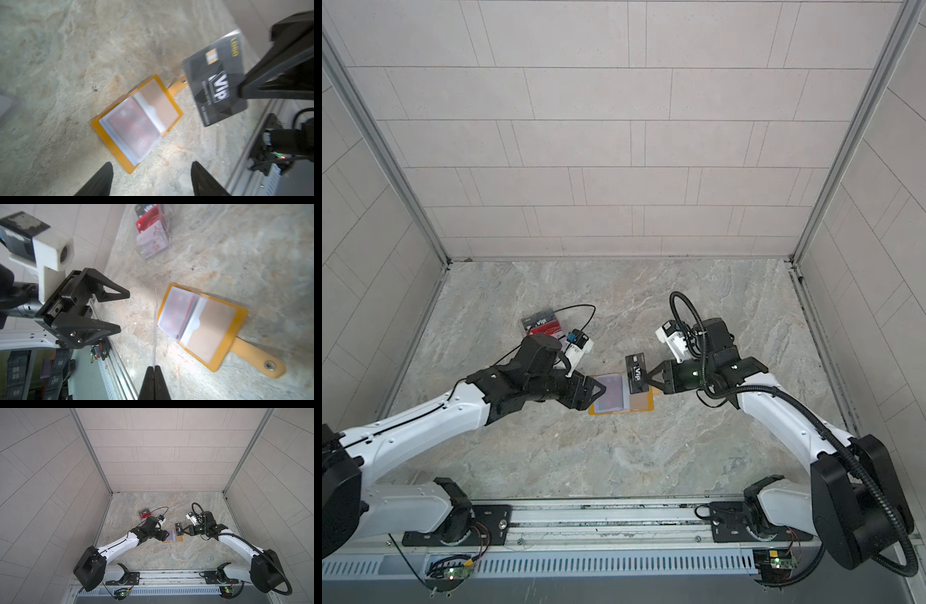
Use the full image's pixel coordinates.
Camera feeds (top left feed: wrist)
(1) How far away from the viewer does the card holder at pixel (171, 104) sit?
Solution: Depth: 244 millimetres.
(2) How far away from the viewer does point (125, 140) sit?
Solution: Depth: 189 millimetres.
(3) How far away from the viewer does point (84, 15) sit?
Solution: Depth: 224 millimetres.
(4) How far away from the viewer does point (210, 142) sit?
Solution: Depth: 271 millimetres.
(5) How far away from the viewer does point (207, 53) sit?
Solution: Depth: 107 millimetres.
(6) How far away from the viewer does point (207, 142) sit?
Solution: Depth: 267 millimetres.
